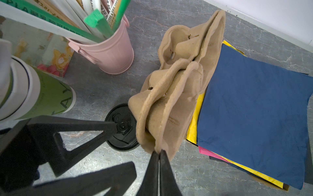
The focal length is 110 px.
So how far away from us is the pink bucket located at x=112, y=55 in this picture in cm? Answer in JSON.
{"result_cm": 19}
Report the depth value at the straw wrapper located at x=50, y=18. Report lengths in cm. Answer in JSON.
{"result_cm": 13}
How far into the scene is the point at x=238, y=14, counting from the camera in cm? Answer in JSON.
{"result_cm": 32}
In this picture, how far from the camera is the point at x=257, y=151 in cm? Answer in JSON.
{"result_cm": 21}
